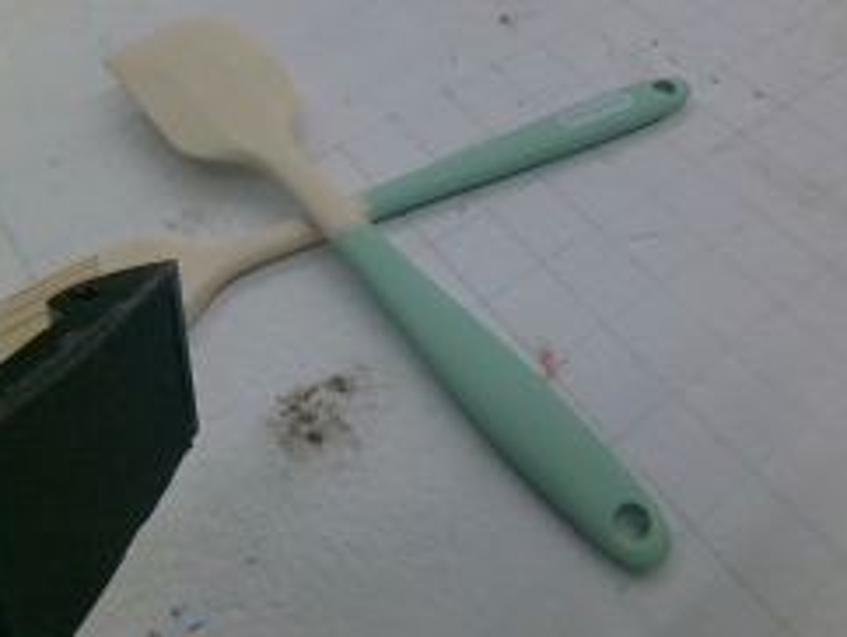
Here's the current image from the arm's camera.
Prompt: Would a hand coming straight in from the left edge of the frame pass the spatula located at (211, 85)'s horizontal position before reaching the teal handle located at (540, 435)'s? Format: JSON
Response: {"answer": "yes"}

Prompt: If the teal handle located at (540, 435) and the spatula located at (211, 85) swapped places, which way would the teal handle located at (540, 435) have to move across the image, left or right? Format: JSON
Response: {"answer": "left"}

